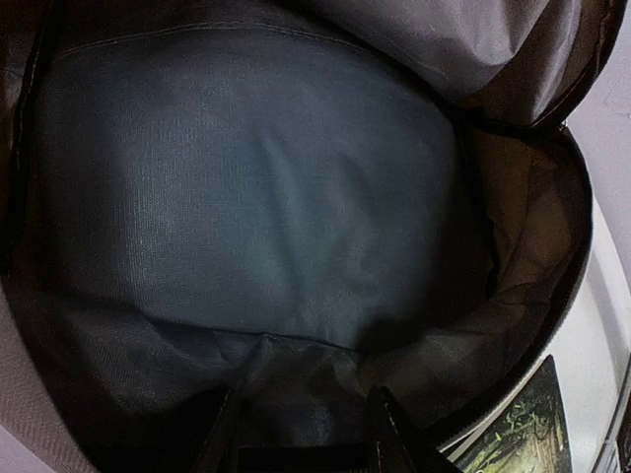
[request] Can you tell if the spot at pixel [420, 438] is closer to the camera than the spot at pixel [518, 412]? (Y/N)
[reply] Y.
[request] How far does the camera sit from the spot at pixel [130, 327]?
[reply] 0.088 meters.
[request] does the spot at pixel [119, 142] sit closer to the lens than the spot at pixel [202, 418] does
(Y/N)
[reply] N.
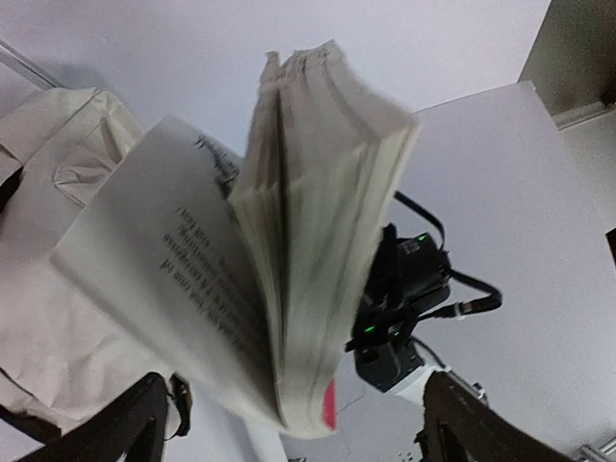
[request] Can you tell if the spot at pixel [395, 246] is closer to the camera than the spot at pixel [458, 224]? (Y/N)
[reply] Y.
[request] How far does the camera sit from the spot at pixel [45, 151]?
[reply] 0.253 meters.
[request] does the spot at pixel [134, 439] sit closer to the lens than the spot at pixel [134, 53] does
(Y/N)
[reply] Y.
